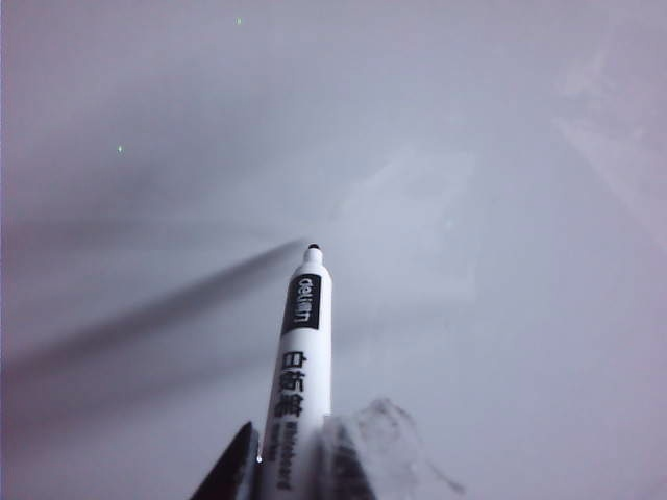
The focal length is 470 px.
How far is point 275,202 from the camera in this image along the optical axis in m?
0.206

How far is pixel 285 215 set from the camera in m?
0.209

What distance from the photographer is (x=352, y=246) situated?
0.209 metres

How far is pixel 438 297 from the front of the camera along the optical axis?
21.2cm

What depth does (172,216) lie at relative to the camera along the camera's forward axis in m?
0.219

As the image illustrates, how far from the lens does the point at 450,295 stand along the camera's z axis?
21.0 cm

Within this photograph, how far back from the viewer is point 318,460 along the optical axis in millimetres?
88

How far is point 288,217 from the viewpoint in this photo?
208 mm

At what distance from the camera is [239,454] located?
0.083 metres
